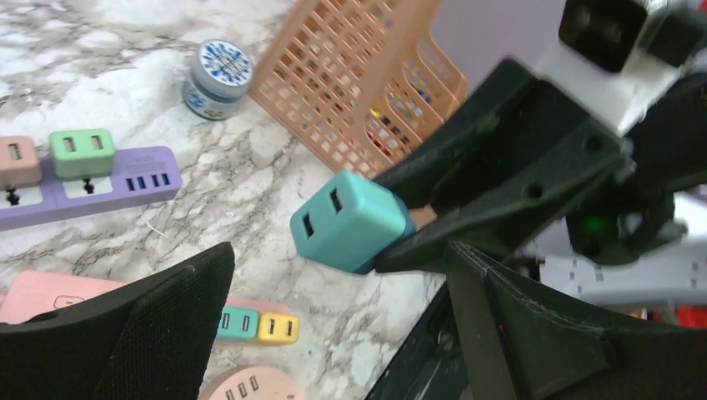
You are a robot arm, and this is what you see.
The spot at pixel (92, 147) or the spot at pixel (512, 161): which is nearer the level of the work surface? the spot at pixel (92, 147)
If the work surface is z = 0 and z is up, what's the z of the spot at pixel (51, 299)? 0.028 meters
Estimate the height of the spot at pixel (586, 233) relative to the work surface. 0.292 meters
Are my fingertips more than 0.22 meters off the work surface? yes
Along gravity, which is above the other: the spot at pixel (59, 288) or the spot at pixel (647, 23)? the spot at pixel (647, 23)
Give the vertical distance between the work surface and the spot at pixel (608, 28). 0.370 meters
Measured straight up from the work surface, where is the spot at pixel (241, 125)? 0.000 meters
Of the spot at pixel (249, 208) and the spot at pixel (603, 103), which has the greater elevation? the spot at pixel (603, 103)
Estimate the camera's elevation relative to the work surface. 0.395 meters
